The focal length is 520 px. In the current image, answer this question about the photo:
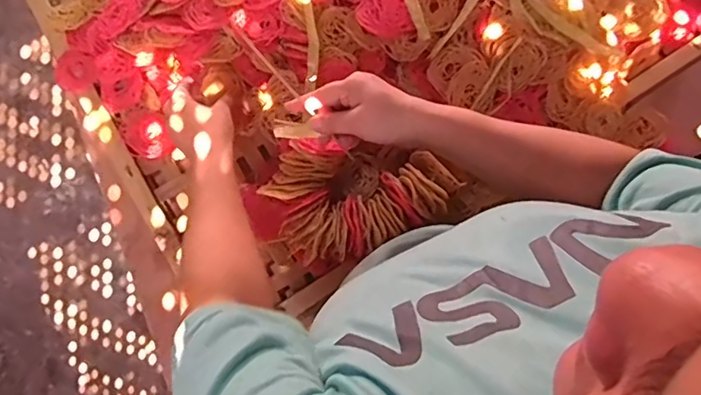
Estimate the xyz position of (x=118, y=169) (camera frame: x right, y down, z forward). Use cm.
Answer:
(-29.4, -3.5, 65.4)

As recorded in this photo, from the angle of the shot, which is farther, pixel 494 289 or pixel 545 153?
pixel 545 153

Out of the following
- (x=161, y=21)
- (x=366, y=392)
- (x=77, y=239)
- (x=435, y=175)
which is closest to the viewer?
(x=366, y=392)

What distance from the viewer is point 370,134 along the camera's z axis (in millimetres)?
485

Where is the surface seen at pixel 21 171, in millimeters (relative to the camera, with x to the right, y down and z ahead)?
(-930, -74, 1460)

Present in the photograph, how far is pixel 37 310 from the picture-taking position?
137.8 centimetres

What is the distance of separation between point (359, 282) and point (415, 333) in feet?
0.336

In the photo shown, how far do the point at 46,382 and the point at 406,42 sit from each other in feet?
4.183

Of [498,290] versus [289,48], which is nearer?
[498,290]

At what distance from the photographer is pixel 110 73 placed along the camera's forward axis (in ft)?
2.173

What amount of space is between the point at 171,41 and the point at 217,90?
0.108 m

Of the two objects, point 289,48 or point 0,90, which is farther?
point 0,90

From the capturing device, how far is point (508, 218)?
383mm

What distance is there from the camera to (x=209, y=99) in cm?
59.6

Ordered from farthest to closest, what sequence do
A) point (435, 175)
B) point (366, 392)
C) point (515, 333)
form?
point (435, 175), point (515, 333), point (366, 392)

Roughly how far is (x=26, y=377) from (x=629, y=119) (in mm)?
1469

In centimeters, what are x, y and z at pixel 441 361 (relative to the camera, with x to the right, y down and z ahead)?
(4.7, 8.5, 26.9)

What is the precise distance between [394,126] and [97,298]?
3.950ft

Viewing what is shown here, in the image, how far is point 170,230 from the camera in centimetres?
63.6

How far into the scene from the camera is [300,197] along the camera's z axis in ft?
1.858

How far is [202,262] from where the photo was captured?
42.0 cm

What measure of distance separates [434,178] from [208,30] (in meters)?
0.336

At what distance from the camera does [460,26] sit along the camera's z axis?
0.628 meters
